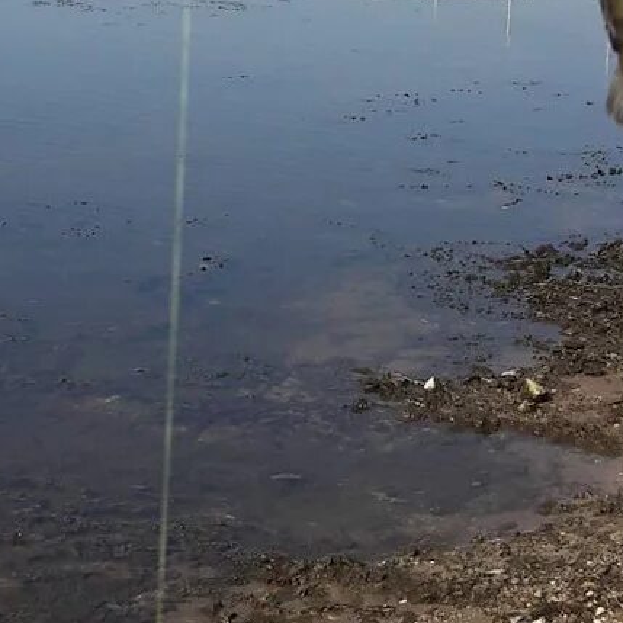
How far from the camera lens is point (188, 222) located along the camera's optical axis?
18.5 metres

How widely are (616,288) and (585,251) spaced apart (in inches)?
56.6

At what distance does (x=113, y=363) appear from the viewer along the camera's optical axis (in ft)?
45.2

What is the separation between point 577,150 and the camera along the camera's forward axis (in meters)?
22.2

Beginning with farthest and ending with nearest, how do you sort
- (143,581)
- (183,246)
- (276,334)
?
1. (183,246)
2. (276,334)
3. (143,581)

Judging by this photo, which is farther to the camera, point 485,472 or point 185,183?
point 185,183

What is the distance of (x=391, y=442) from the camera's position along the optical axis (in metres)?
12.2

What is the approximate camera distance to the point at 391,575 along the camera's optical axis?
10035 millimetres

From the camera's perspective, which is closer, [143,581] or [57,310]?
[143,581]

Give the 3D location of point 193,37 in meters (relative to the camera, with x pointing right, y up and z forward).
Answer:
(-2.22, 5.20, 31.14)

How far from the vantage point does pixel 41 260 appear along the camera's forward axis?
664 inches

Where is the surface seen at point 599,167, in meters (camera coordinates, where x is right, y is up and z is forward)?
(3.74, 1.87, 21.19)

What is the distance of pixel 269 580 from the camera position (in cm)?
1008

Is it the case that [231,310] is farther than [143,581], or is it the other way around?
[231,310]

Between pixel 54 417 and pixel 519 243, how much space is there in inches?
263

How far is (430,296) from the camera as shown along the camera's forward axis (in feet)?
51.7

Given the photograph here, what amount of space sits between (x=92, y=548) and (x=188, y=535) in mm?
630

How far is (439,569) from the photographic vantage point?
10.1 metres

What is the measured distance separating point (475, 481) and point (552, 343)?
3117 millimetres

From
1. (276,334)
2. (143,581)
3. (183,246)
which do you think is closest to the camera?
(143,581)

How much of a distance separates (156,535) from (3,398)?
2.79 metres

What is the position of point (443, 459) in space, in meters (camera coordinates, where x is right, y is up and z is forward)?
(0.96, -1.07, 11.87)

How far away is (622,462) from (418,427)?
1631mm
